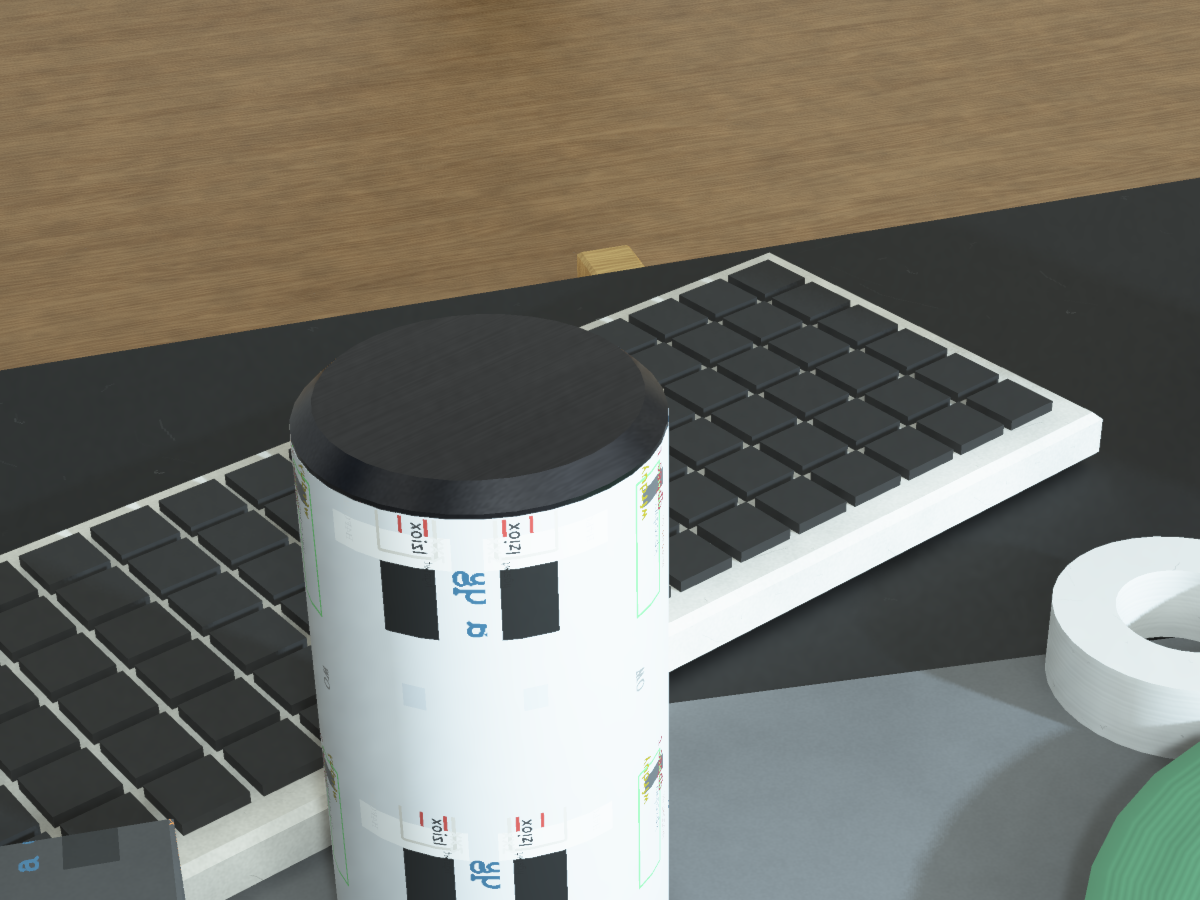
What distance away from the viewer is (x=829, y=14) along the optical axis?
347.3cm

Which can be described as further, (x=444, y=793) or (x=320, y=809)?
(x=320, y=809)

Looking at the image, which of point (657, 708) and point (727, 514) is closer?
point (657, 708)

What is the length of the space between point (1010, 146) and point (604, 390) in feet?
8.958

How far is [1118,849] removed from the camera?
44.0 cm

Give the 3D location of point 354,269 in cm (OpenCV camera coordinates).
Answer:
(-30.3, -22.3, 273.9)

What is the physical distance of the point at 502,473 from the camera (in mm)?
362

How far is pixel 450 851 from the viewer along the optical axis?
398 millimetres

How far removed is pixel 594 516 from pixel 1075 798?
0.163 metres

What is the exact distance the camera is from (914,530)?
55.5 centimetres

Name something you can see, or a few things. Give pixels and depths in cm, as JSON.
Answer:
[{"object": "can", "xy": [489, 611], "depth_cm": 36.9}]

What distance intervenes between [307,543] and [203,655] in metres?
0.122

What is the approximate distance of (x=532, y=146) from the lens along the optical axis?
120.18 inches

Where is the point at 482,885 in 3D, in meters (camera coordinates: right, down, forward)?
(-0.021, 0.079, 0.401)

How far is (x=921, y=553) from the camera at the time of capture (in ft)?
1.838

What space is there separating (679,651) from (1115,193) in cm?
30.5

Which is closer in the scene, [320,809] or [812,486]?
[320,809]

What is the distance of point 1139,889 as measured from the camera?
0.433 meters
